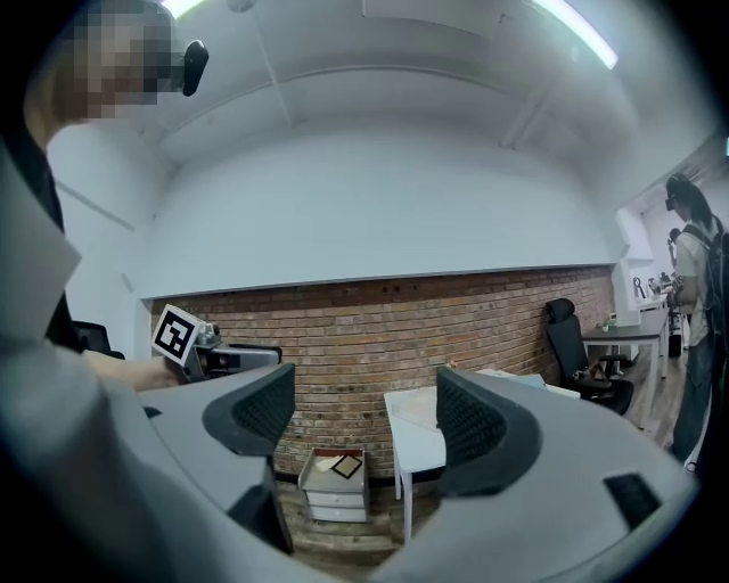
[INFO] farther from viewpoint the point at (x=395, y=150) vs the point at (x=316, y=270): point at (x=395, y=150)
[INFO] farther from viewpoint the brick wall at (x=376, y=330) vs the point at (x=394, y=126): point at (x=394, y=126)
[INFO] true distance the point at (x=395, y=150) to the brick wall at (x=376, y=330) (centimetres): 134.6
[INFO] the point at (x=377, y=264) camera distance (centimetres): 94.6
[INFO] depth at the point at (x=313, y=270) (centimetres): 94.6
